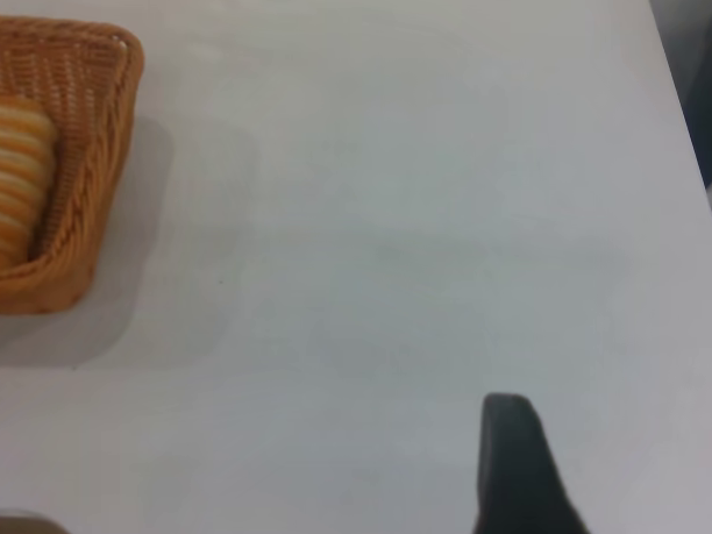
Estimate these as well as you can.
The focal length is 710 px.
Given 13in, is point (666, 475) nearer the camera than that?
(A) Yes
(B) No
(B)
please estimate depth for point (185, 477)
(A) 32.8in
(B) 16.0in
(B)
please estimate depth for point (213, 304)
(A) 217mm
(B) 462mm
(B)
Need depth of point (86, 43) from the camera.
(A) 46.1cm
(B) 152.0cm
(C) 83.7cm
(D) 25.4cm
(A)
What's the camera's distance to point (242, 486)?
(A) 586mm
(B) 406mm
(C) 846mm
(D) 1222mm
(B)
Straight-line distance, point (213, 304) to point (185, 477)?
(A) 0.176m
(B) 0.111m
(B)
